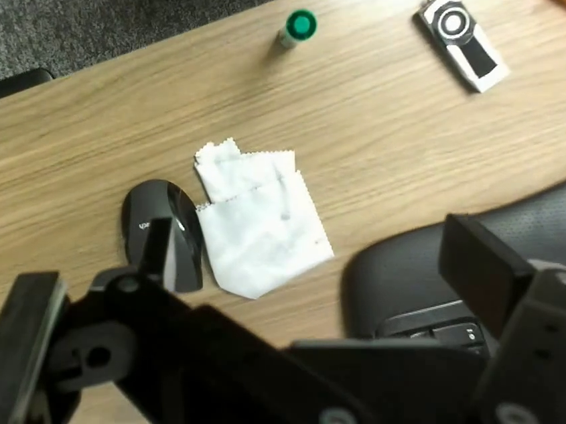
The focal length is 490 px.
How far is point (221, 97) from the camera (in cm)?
43.1
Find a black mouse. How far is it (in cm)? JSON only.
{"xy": [157, 200], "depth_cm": 42.4}
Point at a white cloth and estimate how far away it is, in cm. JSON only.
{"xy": [262, 227], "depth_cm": 44.6}
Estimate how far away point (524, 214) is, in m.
0.412
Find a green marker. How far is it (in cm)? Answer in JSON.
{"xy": [297, 31], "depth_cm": 36.7}
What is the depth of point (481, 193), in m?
0.427
